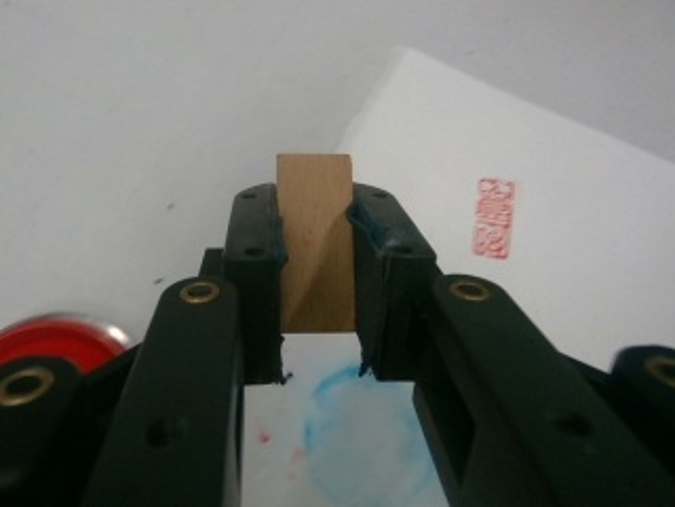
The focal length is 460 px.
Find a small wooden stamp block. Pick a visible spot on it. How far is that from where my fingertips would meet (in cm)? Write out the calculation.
Where the fingertips would meet: at (307, 234), depth ≈ 10.8 cm
Small wooden stamp block: at (315, 212), depth ≈ 9.6 cm
Ahead = object depth - fingertip depth = 9.6 - 10.8 = -1.2 cm
Right of the fingertips ≈ 0.1 cm
Down from the fingertips ≈ -0.4 cm
Distance = √(ahead² + right² + down²) = √((-1.2)² + 0.1² + (-0.4)²) = 1.3 cm
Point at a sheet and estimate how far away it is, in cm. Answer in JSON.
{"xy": [600, 243], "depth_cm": 17.4}
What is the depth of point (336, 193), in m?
0.096
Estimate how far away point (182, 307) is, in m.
0.073
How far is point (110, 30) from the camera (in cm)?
21.3
